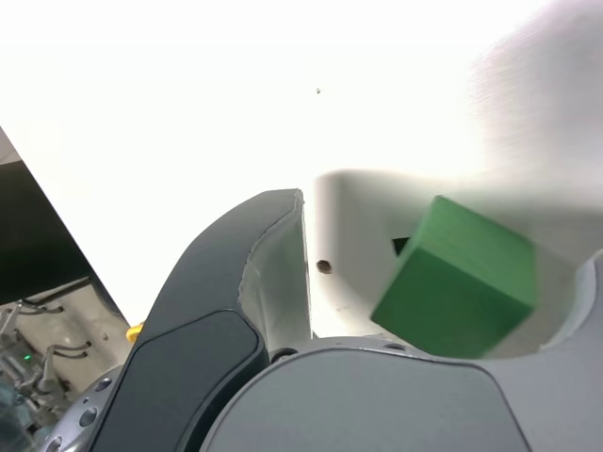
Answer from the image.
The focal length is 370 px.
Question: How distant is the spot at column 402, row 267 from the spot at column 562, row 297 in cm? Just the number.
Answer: 7

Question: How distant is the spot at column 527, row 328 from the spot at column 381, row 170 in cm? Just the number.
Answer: 9

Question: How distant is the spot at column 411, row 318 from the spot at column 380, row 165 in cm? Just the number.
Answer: 6

